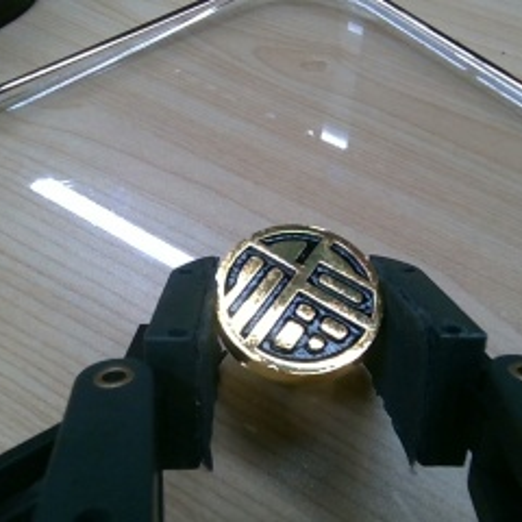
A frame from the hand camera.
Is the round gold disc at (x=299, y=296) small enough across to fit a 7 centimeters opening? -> yes
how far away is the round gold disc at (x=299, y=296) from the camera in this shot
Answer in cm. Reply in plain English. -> Looking through the camera, the round gold disc at (x=299, y=296) is about 8.9 centimeters away.
